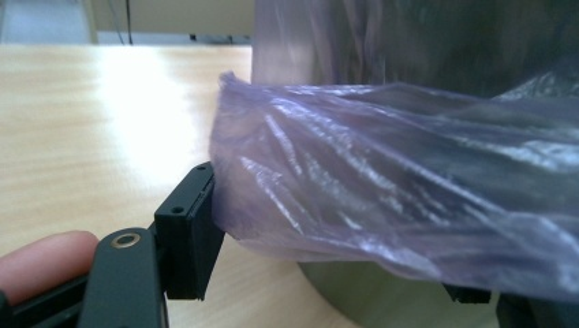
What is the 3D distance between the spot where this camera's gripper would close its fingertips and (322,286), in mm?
92

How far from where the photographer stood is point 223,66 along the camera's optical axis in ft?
1.420

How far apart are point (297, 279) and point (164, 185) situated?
120mm

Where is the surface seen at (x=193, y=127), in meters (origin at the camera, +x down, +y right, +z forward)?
(-0.035, -0.094, 0.292)

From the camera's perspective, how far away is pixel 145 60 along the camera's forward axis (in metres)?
0.394

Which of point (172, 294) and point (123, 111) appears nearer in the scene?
point (172, 294)

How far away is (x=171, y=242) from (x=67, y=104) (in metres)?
0.288

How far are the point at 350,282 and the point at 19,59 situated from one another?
1.380 ft

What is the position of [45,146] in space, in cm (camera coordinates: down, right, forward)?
(-1.3, -19.1, 23.0)

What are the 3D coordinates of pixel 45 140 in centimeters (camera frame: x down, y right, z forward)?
(-1.9, -19.6, 23.7)

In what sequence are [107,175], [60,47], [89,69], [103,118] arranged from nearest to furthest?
[107,175] < [103,118] < [89,69] < [60,47]

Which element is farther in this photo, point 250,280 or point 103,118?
point 103,118

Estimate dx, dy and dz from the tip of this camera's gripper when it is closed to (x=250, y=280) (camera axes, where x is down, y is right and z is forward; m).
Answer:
(0.064, -0.033, 0.064)

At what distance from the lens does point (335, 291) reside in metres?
0.169

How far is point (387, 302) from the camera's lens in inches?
5.74

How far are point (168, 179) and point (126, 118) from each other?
0.328 feet

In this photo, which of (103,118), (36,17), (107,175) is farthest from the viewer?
(36,17)

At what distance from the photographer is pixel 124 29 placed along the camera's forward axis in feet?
4.448

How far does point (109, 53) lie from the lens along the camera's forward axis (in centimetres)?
39.0

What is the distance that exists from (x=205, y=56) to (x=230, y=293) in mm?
377

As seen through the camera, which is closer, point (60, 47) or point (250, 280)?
point (250, 280)

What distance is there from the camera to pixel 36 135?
0.239 metres

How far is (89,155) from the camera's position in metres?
0.233

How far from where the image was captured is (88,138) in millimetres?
248

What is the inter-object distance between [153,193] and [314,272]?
0.128 meters

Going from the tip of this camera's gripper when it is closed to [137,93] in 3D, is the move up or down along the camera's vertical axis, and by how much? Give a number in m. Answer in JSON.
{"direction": "up", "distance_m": 0.083}

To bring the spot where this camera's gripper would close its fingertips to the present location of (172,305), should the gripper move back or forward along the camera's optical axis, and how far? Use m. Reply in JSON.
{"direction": "forward", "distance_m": 0.044}
